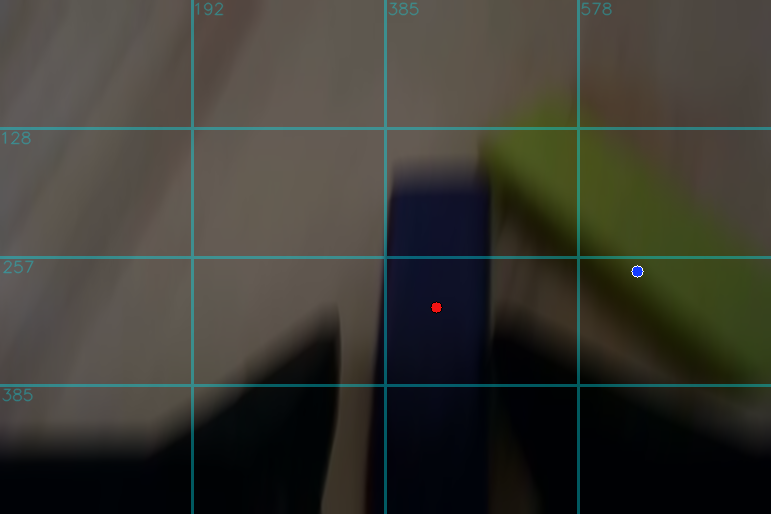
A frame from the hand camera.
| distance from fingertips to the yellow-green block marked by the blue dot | 4.9 cm |
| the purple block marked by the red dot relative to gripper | right: 0.3 cm / up: 1.3 cm / back: 0.8 cm |
